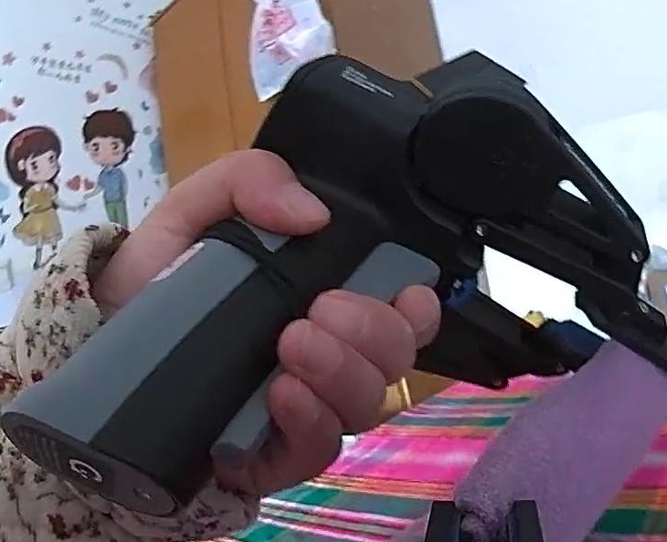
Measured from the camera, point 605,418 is 0.17 meters away.
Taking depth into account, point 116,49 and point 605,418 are 2.17 meters apart.
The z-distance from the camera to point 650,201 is 1.42 meters.
